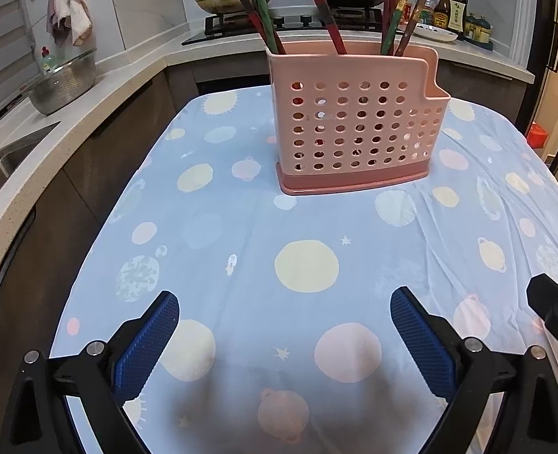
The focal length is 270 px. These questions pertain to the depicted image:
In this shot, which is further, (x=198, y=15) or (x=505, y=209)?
(x=198, y=15)

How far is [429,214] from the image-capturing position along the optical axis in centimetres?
24.6

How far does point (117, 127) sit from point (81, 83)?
24.0cm

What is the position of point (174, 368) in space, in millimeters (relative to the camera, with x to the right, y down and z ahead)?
(-80, 110, 173)

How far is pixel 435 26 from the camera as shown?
76.3 centimetres

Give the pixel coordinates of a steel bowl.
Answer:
(63,83)

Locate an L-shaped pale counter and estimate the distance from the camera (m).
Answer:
(78,114), 0.415 m

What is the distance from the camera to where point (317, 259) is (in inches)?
8.97

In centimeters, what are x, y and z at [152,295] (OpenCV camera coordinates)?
(-11.3, 6.2, 21.4)

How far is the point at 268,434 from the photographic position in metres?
0.141

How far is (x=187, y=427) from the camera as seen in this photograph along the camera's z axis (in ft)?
0.469

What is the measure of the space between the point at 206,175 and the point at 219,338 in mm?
197

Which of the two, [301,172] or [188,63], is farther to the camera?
[188,63]

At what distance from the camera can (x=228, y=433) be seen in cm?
14.1

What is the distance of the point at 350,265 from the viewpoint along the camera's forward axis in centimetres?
22.1

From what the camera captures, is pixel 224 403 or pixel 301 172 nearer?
pixel 224 403

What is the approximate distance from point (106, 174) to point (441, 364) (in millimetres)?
642

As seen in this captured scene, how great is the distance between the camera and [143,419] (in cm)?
14.4

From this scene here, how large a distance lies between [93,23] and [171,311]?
0.993 metres
